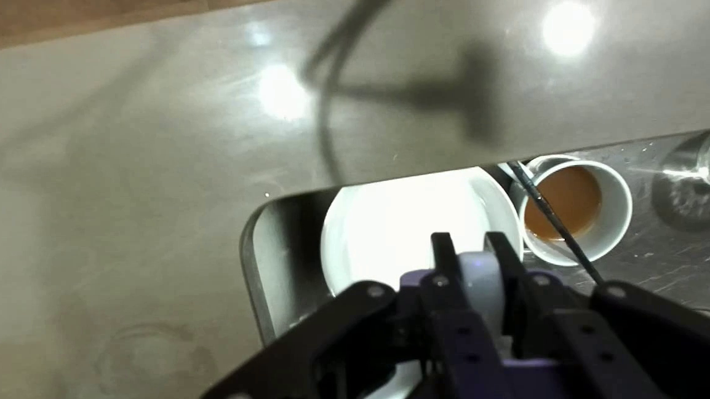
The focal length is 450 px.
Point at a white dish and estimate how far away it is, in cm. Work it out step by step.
Pixel: (410, 227)
Edge pixels: (320, 246), (516, 214)
Size in pixels = sqrt((516 - 320)**2 + (246 - 214)**2) = 199 px
True size ~ 15.7 cm
Depth = focal length * true size / size in pixels = 450 * 15.7 / 199 = 35.5 cm
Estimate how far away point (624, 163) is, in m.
0.415
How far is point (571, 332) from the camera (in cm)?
9.6
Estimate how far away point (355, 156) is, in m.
0.229
